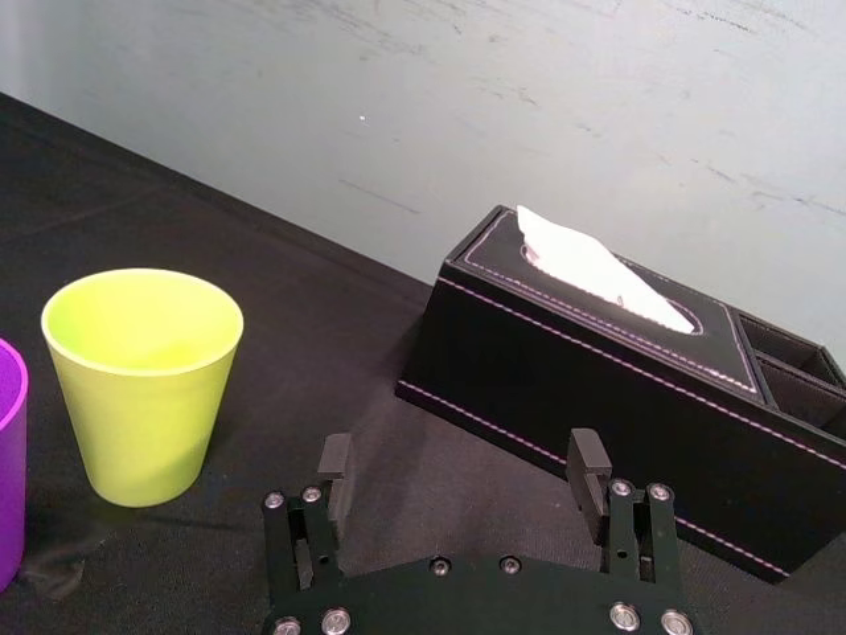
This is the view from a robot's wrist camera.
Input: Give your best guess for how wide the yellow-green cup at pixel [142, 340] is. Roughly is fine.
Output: around 56 millimeters
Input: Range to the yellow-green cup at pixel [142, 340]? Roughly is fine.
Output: around 215 millimeters
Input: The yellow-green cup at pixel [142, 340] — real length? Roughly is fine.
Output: around 92 millimeters
